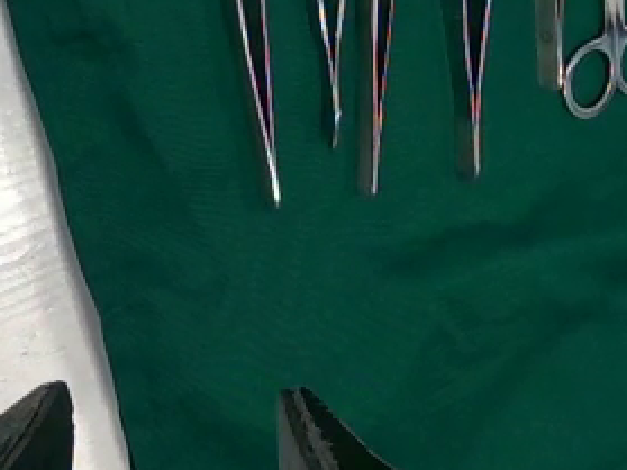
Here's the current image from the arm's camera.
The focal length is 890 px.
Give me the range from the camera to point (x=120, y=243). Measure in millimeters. approximately 252 millimeters
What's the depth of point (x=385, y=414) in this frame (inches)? approximately 13.0 inches
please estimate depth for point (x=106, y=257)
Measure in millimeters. approximately 250 millimeters
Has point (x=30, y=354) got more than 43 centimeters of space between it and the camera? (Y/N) N
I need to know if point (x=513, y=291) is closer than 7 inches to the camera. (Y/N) N
